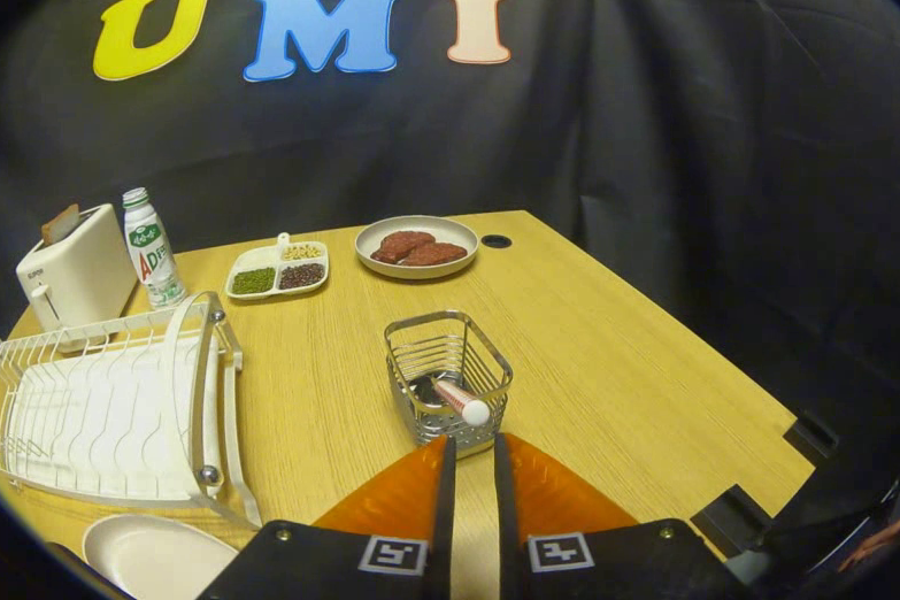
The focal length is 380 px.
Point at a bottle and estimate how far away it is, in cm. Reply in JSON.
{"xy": [159, 291], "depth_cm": 36.8}
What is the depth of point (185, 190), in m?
0.60
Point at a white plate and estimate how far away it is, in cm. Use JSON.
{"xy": [450, 230], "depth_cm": 60.6}
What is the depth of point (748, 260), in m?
0.68
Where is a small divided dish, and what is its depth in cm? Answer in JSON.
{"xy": [291, 256], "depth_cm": 53.0}
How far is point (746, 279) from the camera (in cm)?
69.5
